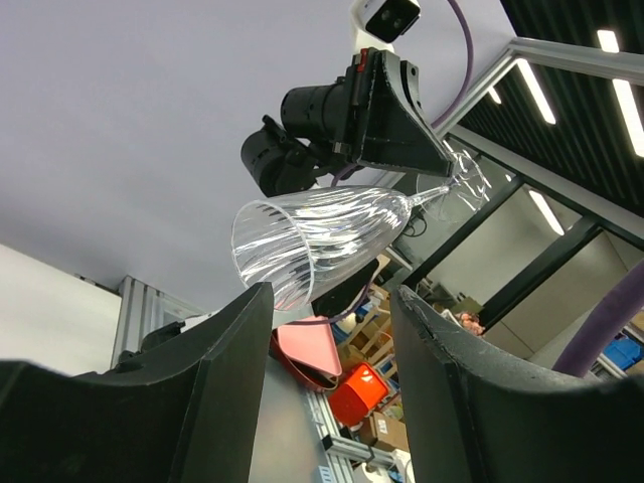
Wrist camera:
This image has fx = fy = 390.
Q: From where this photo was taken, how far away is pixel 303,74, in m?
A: 0.720 m
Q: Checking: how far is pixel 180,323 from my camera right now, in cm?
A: 62.0 cm
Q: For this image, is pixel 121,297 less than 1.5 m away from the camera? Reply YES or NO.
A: YES
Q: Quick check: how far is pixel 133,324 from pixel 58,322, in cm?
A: 13.7 cm
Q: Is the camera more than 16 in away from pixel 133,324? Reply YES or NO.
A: YES
